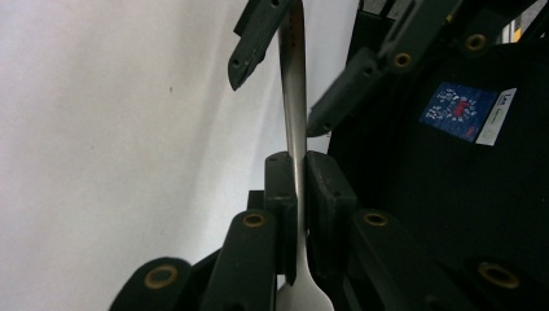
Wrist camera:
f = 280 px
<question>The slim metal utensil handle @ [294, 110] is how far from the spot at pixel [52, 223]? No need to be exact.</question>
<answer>About 156 mm</answer>
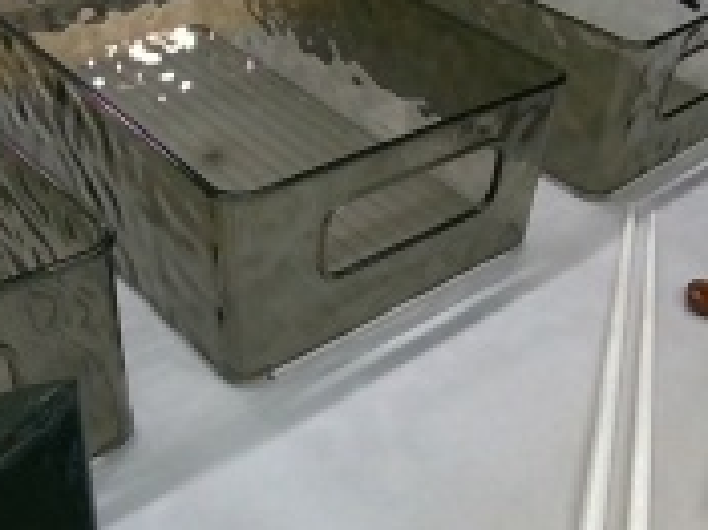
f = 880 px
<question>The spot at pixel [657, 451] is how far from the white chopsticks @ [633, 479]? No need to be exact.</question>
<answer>About 18 mm</answer>
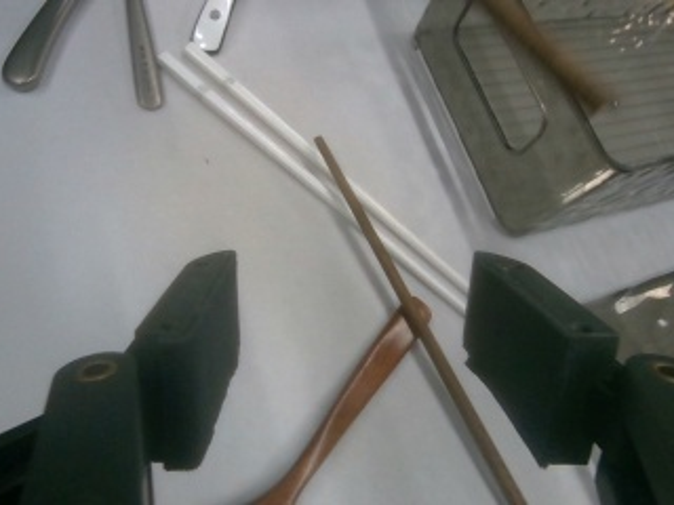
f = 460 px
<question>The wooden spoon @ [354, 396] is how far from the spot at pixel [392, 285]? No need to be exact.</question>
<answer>About 56 mm</answer>
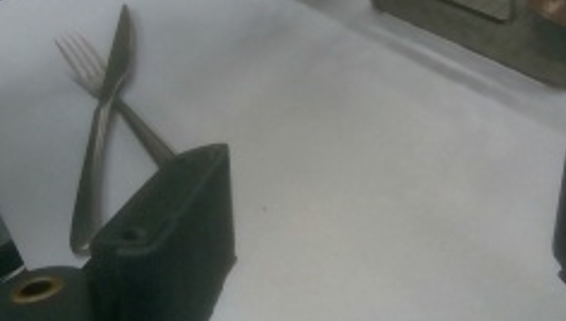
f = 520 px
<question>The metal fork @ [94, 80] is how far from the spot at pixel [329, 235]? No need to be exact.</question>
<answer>About 231 mm</answer>
